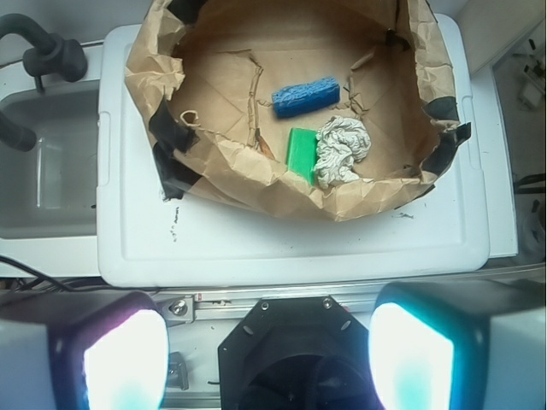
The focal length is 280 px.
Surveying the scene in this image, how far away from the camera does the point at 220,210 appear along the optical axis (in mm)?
294

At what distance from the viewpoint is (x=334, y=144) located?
0.855 ft

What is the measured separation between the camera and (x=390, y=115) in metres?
0.284

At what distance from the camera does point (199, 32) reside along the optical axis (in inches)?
11.46

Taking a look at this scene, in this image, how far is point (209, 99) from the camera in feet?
0.963

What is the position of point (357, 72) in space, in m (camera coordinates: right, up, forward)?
(0.104, 0.146, 0.294)

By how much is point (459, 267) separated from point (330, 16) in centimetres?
29.9

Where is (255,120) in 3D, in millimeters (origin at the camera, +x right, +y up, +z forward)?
(-5, 92, 290)

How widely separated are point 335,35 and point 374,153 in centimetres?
13.8

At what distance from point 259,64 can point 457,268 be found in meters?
0.305

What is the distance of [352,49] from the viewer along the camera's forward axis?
29.7cm

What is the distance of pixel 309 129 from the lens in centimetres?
28.6

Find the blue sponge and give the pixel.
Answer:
(305, 96)

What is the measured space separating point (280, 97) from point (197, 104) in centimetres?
8.9

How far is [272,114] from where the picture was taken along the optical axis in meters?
0.291
